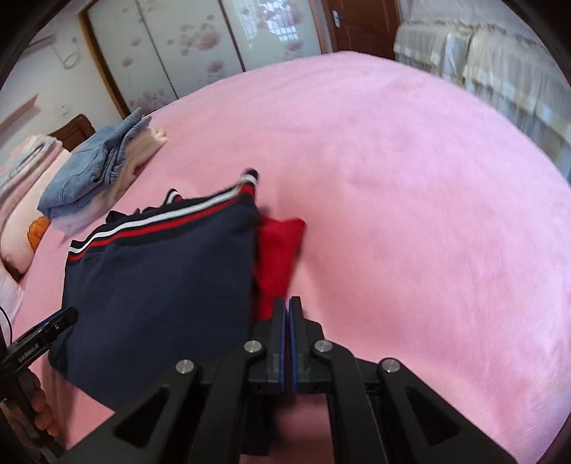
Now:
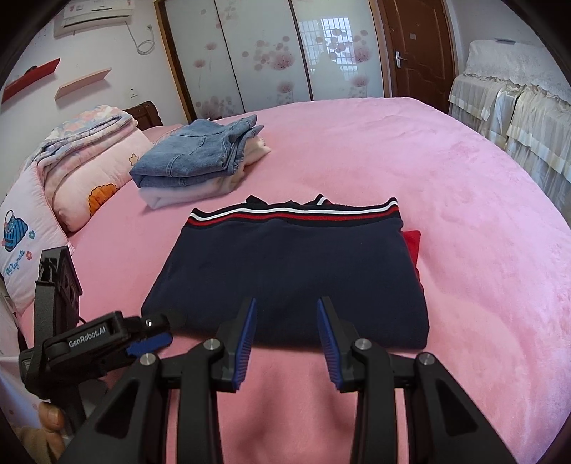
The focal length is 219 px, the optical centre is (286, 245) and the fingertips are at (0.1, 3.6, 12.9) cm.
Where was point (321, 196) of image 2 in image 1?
[172, 191]
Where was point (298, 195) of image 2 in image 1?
[160, 194]
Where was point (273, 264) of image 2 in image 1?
[104, 307]
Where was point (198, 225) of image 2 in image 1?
[74, 259]
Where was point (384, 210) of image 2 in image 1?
[233, 195]
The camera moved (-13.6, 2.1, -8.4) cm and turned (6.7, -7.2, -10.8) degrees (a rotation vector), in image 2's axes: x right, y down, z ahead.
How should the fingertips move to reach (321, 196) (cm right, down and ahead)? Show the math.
In image 1: (172, 191)
Lens distortion: too large to triangulate
Estimated depth ≈ 31.4 cm
Right of the camera ≈ 5.1 cm
Down from the camera ≈ -7.3 cm
From the fingertips = (right, down, depth) - fingertips = (5.1, -7.3, 31.4) - (0.1, 3.6, 12.9) = (5.0, -10.9, 18.5) cm
Between the fingers? no
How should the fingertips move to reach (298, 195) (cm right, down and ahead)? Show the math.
In image 1: (160, 194)
Lens distortion: too large to triangulate
Estimated depth ≈ 36.0 cm
Right of the camera ≈ 2.0 cm
Down from the camera ≈ -8.5 cm
From the fingertips = (right, down, depth) - fingertips = (2.0, -8.5, 36.0) - (0.1, 3.6, 12.9) = (1.9, -12.1, 23.1) cm
Between the fingers? no
